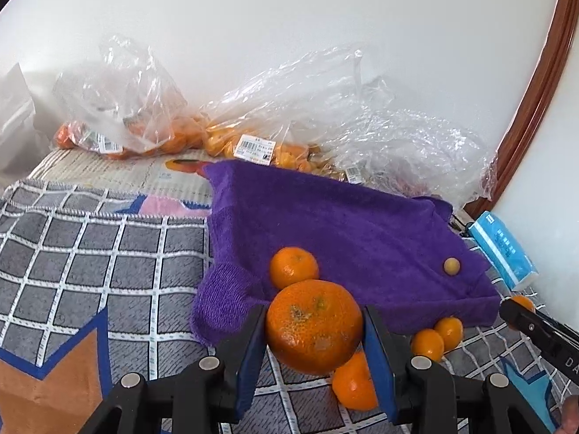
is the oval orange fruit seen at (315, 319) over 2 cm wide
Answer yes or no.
Yes.
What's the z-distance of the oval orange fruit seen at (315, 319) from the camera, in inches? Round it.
4
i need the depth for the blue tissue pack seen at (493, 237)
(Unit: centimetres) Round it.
43
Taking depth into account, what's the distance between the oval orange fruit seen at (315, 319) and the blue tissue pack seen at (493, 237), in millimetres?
473
